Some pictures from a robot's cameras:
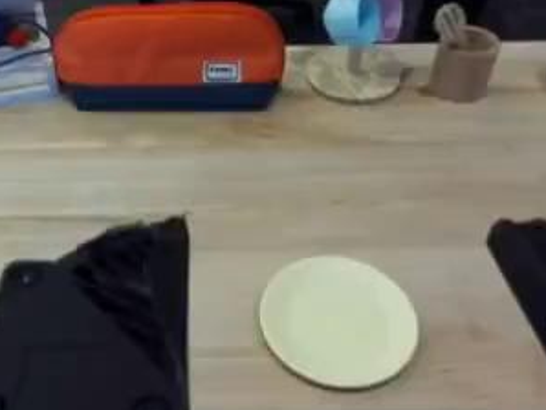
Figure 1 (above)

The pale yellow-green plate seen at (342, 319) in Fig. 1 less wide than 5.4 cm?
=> No
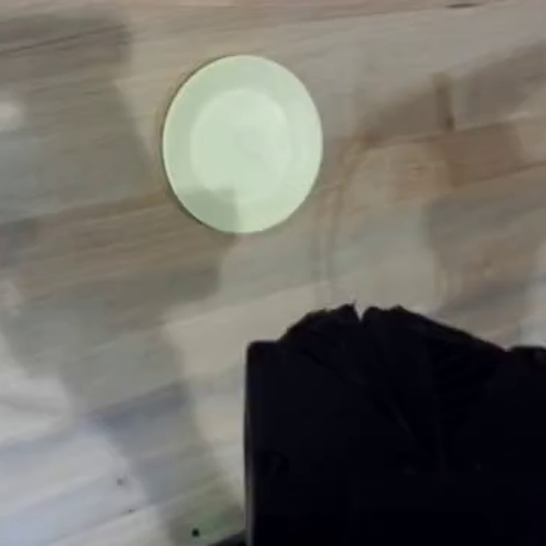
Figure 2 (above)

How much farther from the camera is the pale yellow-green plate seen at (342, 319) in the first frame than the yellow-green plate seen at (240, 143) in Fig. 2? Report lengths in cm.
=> 12.5 cm
